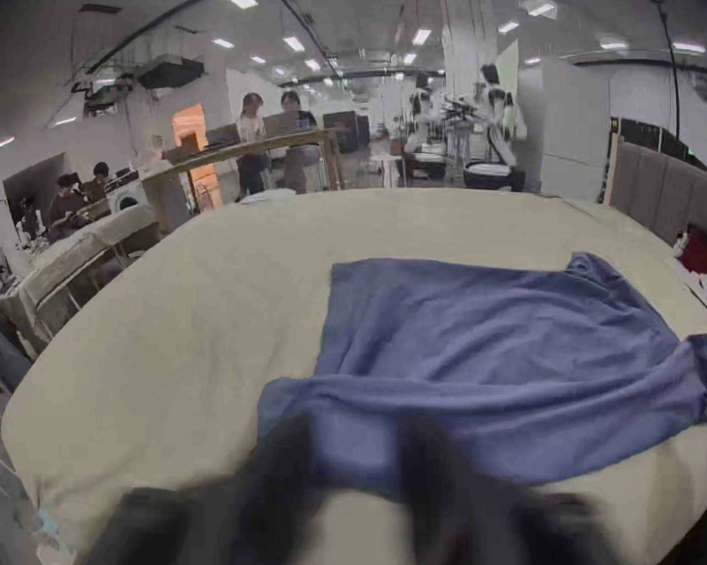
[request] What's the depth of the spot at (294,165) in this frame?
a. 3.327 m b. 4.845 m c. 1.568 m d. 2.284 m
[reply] d
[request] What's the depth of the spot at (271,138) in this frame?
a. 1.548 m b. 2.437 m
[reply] a
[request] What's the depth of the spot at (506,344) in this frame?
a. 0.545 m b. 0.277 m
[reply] b
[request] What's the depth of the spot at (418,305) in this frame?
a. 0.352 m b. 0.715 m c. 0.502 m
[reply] a
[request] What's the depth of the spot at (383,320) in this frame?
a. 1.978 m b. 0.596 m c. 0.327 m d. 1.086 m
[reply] c
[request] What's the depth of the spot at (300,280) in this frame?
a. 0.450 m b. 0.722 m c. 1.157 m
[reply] a
